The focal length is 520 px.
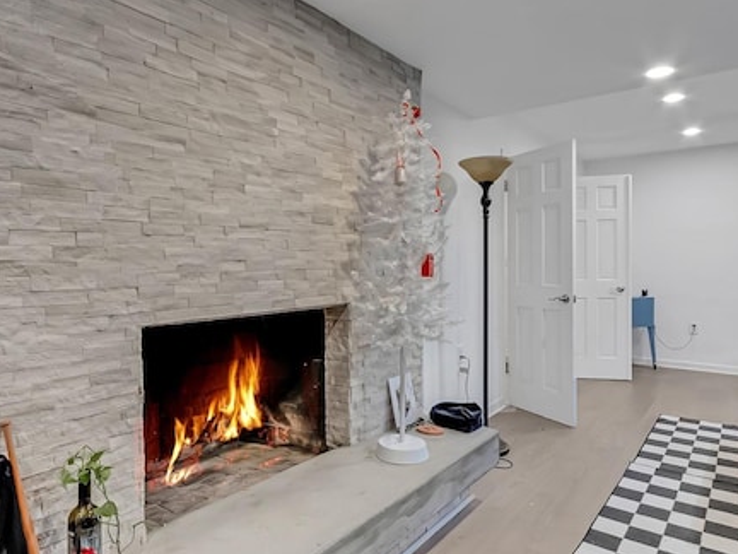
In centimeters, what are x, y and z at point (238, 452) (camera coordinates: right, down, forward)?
(-64, 86, 251)

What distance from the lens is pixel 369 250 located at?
249 centimetres

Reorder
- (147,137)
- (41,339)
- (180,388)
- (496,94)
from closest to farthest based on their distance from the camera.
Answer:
(41,339)
(147,137)
(180,388)
(496,94)

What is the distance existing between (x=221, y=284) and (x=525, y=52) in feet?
6.56

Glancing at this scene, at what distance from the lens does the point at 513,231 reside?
441 centimetres

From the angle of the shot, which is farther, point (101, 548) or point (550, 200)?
point (550, 200)

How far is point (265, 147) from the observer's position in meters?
2.01

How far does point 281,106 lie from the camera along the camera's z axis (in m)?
2.08

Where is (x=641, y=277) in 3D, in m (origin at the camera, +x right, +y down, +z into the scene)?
(3.14, 0.01, 6.11)

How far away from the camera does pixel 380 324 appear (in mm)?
2380

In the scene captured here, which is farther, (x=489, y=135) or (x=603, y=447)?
(x=489, y=135)

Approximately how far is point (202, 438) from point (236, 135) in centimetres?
138

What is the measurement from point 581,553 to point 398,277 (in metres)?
1.40

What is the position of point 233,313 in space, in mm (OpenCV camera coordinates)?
(-506, 137, 1900)

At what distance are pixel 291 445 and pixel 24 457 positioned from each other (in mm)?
1463

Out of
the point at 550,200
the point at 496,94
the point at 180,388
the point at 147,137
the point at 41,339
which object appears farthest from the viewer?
the point at 550,200

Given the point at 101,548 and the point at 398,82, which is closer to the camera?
the point at 101,548

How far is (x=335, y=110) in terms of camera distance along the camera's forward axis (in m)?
2.36

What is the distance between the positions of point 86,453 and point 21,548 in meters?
0.29

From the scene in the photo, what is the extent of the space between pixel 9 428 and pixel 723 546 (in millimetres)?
2752

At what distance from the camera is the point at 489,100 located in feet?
11.5

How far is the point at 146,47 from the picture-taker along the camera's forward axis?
160 centimetres

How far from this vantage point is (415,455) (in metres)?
2.30
